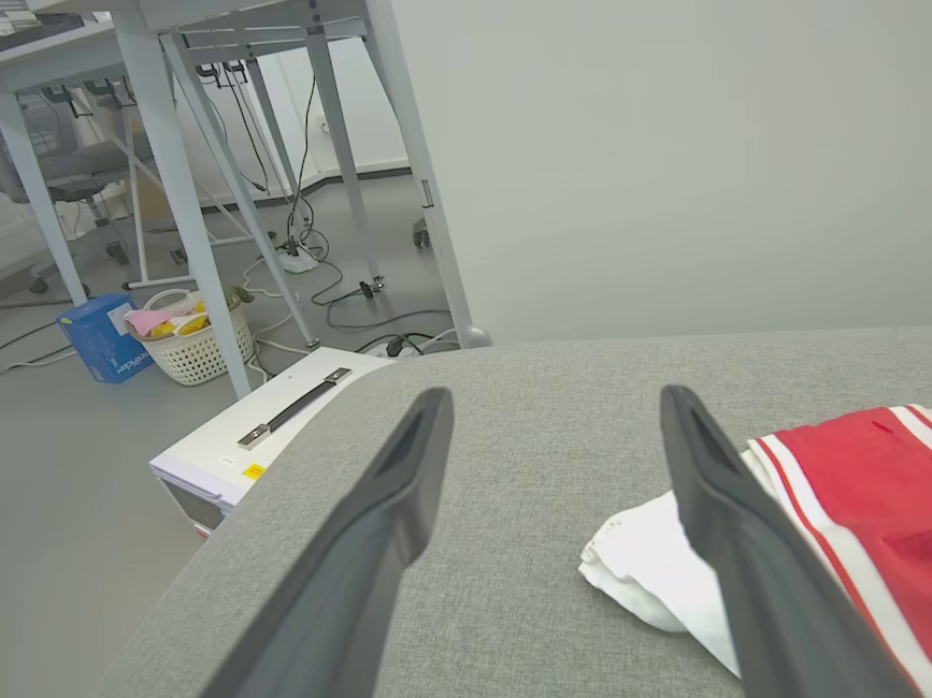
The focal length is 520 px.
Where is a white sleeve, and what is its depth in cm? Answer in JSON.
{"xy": [643, 565], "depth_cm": 22.8}
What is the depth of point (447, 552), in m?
0.28
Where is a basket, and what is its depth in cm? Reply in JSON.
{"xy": [188, 358], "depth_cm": 120.8}
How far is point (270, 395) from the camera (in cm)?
82.7
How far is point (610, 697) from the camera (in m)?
0.20
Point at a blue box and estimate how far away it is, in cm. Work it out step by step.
Location: (112, 352)
Endpoints: (89, 301), (129, 376)
Size in the image = sqrt((129 - 89)^2 + (376 - 301)^2) = 85 px
Actual size ≈ 20.7 cm
Distance from the camera = focal length * actual size / size in the image = 520 * 20.7 / 85 = 126.6 cm
